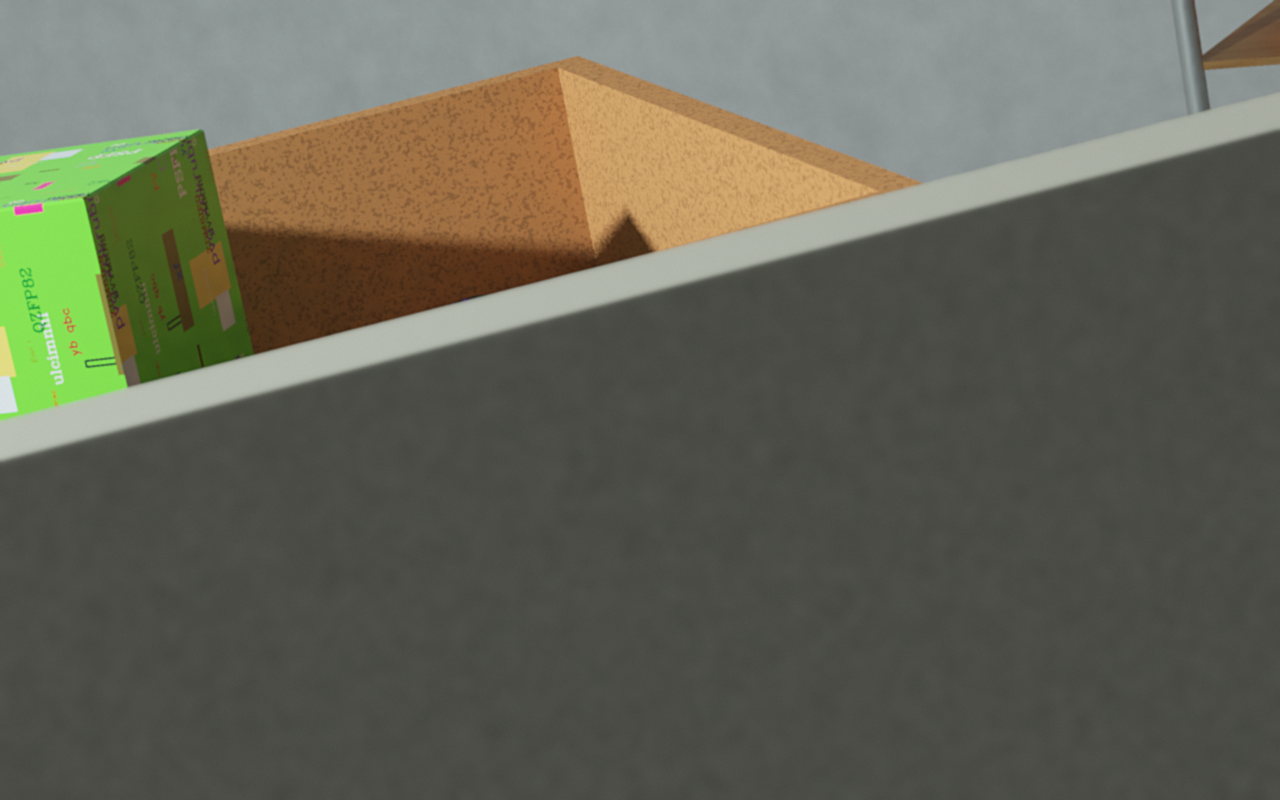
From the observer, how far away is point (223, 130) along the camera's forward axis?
3931 millimetres

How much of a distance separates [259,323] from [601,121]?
0.133m

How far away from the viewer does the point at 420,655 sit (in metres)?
0.484

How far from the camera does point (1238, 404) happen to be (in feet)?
1.675

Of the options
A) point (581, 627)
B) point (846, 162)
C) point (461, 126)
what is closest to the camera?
point (581, 627)

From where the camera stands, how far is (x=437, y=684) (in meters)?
0.485

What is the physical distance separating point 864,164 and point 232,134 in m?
2.972

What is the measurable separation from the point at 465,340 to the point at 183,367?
1.963 ft

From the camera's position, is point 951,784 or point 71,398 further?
point 71,398

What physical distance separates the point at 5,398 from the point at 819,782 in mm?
577

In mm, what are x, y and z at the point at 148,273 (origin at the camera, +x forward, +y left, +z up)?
(1048, 142, 37)

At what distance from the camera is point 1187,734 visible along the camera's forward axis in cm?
52.0

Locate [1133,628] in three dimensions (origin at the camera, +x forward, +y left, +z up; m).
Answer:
(0.513, -0.070, -0.032)

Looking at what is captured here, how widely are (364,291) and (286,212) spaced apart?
0.127 feet

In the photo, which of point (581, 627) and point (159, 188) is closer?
point (581, 627)

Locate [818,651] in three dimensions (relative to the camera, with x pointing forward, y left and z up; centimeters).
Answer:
(50.0, -2.5, -3.5)

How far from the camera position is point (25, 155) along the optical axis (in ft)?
3.630

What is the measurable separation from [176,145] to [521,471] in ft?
2.004

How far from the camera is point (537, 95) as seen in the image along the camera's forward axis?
122.8 centimetres

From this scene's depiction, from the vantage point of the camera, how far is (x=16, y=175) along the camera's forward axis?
1073 mm

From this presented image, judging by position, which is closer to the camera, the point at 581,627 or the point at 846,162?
the point at 581,627

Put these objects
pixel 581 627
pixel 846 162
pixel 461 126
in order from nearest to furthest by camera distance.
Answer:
pixel 581 627 → pixel 846 162 → pixel 461 126

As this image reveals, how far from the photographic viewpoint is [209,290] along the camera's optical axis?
108.5 centimetres
